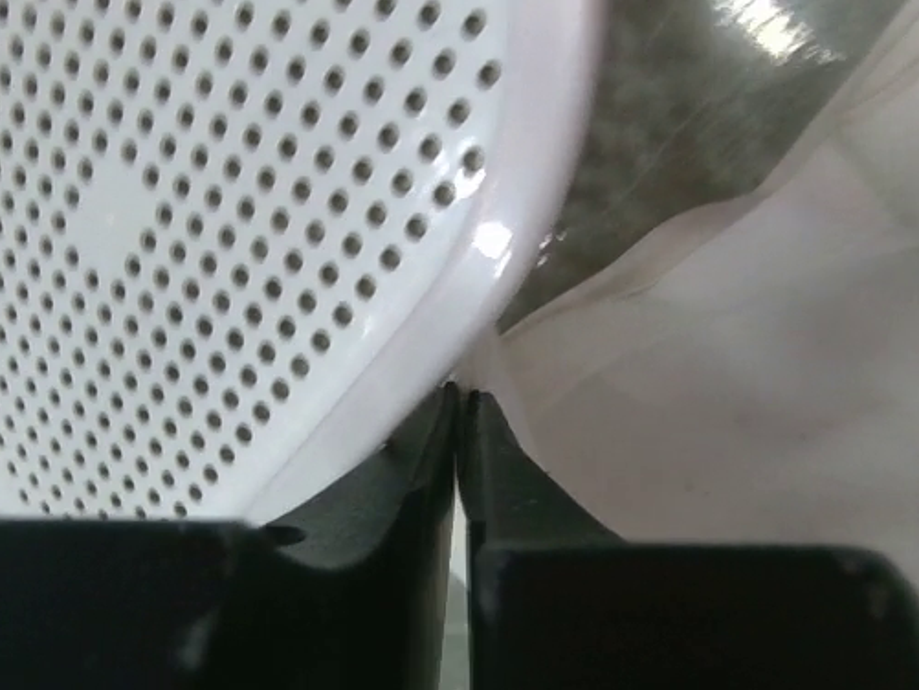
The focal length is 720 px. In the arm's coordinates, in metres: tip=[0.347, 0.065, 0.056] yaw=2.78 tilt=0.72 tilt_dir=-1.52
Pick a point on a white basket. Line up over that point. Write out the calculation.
White basket: at (237, 151)
Where the gripper would land: (526, 350)
Offset right in the image: about -0.077 m
Offset up in the image: about 0.051 m
Image right, in the arm's axes = (cos(yaw), sin(yaw)) = (cos(2.78), sin(2.78)) = (-0.935, 0.354)
Image up, in the arm's axes = (-sin(yaw), cos(yaw)) = (-0.354, -0.935)
Move = offset right * image right + offset up * image up = -0.077 * (-0.935, 0.354) + 0.051 * (-0.354, -0.935) = (0.054, -0.075) m
Target = tip + move = (0.347, 0.065) + (0.054, -0.075) = (0.401, -0.010) m
Length of the move = sqrt(0.054^2 + (-0.075)^2) = 0.092 m
Lined up before the move (within 0.02 m)? 0.092 >= 0.02, so no
